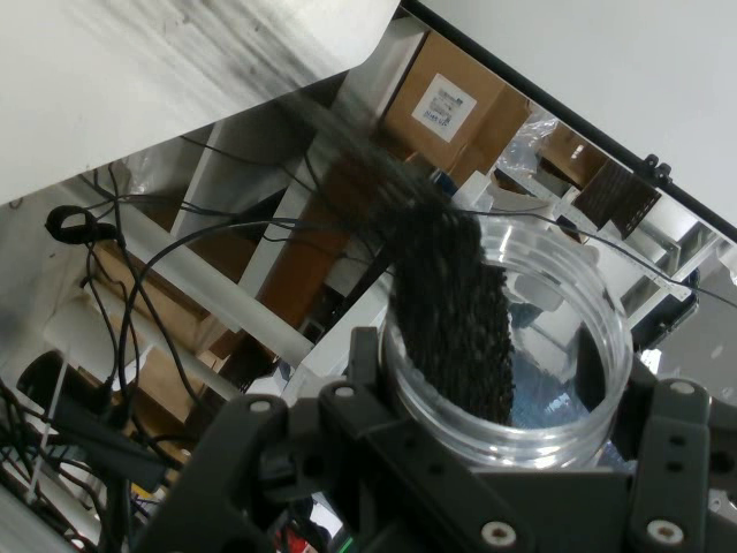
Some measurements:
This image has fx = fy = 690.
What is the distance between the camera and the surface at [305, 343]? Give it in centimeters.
86.6 centimeters.
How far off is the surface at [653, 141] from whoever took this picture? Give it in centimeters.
87.2 centimeters.
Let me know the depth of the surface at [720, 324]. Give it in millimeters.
3931 millimeters.
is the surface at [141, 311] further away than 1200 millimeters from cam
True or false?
True.
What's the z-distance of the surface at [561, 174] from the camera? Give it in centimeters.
192.9 centimeters.
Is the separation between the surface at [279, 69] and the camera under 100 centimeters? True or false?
True.
